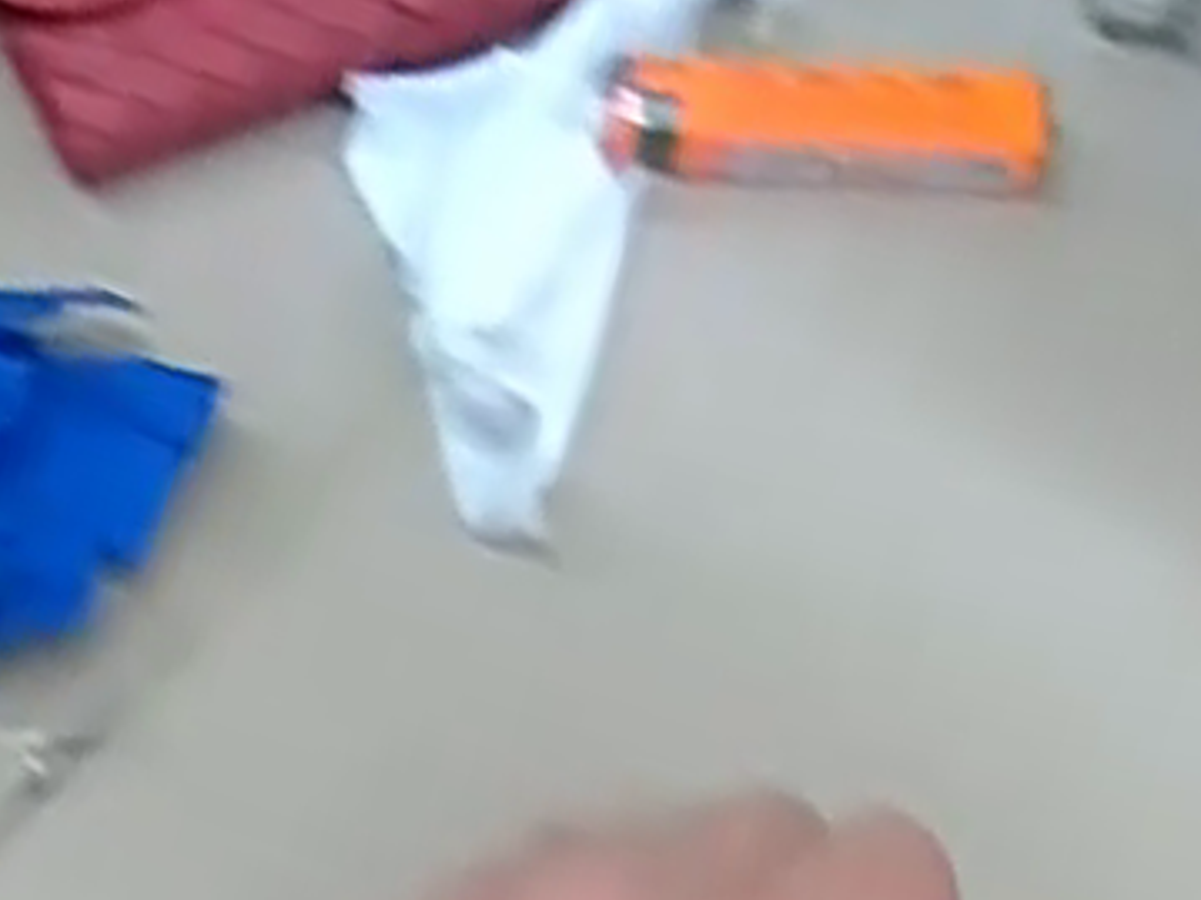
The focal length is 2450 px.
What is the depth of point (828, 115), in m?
0.452
